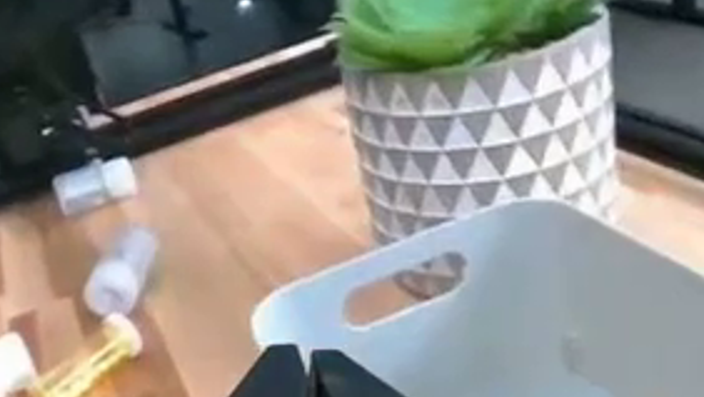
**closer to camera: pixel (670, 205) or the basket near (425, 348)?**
basket near (425, 348)

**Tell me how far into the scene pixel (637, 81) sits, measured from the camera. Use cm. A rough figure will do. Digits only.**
319

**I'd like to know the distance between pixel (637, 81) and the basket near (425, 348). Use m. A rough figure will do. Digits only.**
3.05

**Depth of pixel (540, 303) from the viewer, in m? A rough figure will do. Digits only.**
0.36

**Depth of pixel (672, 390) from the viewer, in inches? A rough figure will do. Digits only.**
12

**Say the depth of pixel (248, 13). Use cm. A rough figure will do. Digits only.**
358

